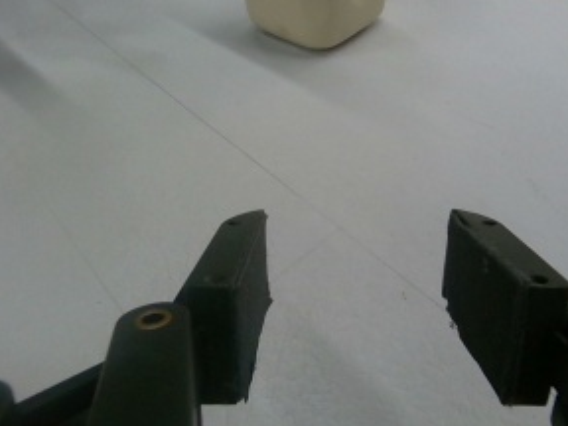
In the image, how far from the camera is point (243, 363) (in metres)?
0.077

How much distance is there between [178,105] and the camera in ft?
0.875

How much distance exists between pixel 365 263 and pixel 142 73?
206mm

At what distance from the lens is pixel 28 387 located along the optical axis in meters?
0.159

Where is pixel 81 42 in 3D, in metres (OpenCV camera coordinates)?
(-0.148, -0.126, 0.330)

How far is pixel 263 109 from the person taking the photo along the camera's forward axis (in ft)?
0.839

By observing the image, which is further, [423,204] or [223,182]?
[223,182]

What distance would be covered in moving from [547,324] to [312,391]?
0.096m

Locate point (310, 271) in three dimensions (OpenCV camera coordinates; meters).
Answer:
(0.012, 0.024, 0.180)

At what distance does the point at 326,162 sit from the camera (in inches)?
8.72

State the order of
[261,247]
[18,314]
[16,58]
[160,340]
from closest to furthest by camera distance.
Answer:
[160,340]
[261,247]
[18,314]
[16,58]

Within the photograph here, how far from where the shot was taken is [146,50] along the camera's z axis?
1.031 feet

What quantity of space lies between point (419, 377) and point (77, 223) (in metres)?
0.167

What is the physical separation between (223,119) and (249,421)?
0.550ft

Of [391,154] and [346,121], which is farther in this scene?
[346,121]

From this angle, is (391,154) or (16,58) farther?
(16,58)

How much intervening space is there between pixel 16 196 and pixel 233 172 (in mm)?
110

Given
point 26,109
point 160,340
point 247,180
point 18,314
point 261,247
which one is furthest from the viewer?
point 26,109

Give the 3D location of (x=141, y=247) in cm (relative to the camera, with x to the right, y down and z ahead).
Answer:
(-6.3, 1.6, 19.7)

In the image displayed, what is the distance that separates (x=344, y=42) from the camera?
11.74 inches

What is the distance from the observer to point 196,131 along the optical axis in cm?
24.9

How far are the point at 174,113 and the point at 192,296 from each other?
20.8 centimetres

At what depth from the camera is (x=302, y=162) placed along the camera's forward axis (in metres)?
0.223
